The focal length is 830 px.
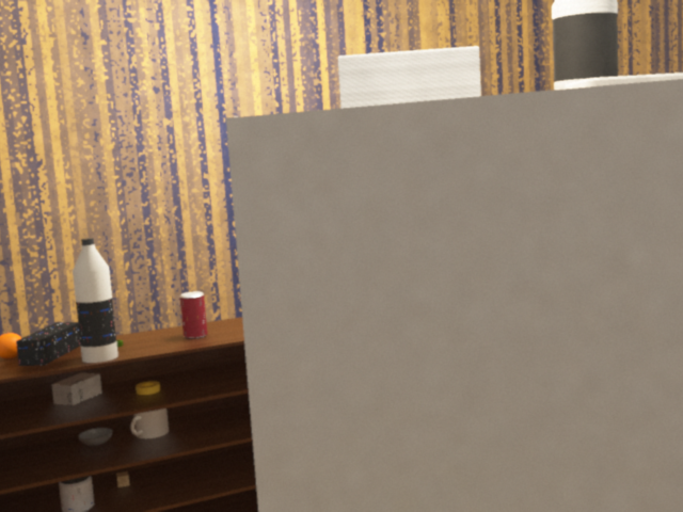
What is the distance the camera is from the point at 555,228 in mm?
549

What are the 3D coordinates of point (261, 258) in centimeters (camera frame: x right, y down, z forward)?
(-6.7, 0.2, 70.6)

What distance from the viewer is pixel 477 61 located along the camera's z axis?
0.693m

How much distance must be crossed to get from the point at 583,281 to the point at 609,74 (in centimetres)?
23.5

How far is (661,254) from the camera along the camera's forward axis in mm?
510

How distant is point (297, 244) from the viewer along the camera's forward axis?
68.1cm

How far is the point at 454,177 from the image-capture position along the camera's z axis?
1.928 ft

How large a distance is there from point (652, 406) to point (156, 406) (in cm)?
180.5

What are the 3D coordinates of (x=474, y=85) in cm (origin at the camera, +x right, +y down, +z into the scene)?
(11.3, -14.4, 69.7)

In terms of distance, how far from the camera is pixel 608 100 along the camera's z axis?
51.5 cm

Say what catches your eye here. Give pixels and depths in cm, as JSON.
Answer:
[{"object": "block", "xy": [409, 76], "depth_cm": 70.4}]

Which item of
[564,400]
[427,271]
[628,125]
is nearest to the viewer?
[628,125]

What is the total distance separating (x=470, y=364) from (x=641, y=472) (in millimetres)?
138

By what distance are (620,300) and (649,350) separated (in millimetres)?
37

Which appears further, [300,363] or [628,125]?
[300,363]

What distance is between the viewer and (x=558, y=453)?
0.572 meters

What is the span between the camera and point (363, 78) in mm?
710

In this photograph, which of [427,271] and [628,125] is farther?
[427,271]
